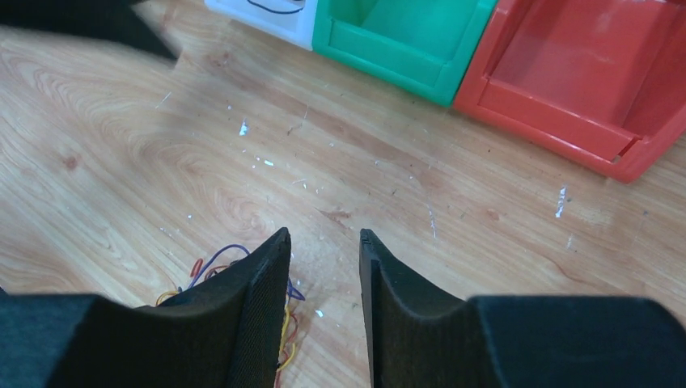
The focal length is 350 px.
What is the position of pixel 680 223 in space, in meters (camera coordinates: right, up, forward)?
(0.222, -0.020, 0.224)

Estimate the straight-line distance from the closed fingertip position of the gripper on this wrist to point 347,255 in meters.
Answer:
0.11

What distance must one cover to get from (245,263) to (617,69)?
1.006ft

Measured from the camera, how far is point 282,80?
0.31 meters

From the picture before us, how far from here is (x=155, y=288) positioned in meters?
0.27

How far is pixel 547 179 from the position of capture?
247 millimetres

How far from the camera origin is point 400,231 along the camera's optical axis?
0.25 meters

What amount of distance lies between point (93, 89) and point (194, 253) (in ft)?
0.71

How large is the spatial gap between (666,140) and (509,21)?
110 millimetres

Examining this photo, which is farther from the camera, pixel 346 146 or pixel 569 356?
pixel 346 146

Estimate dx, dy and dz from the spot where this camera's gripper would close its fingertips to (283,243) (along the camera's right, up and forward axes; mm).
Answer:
(-14, 1, -26)

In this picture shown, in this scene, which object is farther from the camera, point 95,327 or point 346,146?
point 346,146

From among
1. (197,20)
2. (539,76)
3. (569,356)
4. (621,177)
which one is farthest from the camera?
(197,20)

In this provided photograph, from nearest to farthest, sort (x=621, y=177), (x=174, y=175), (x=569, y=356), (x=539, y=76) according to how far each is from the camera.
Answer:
(x=569, y=356), (x=621, y=177), (x=539, y=76), (x=174, y=175)

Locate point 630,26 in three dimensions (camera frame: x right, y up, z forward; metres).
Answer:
(0.226, 0.129, 0.268)

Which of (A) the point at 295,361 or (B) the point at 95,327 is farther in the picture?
(A) the point at 295,361

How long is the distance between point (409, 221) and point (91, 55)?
0.37m

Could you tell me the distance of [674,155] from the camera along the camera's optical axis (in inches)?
9.33

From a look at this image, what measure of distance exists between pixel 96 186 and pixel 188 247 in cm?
11.6

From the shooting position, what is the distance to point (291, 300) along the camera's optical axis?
0.25 metres

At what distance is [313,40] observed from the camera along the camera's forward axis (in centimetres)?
27.5

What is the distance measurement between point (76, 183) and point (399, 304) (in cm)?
35.7

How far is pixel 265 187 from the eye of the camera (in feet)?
0.93

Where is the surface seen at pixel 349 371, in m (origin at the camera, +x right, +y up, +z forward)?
(0.007, -0.120, 0.231)

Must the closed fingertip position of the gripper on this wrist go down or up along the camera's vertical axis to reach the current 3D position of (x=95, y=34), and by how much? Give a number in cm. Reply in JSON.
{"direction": "up", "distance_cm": 9.3}

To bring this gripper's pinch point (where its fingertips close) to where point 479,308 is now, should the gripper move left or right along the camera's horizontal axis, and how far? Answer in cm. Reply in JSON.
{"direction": "right", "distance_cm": 1.9}

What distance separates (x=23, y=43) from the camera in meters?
0.39
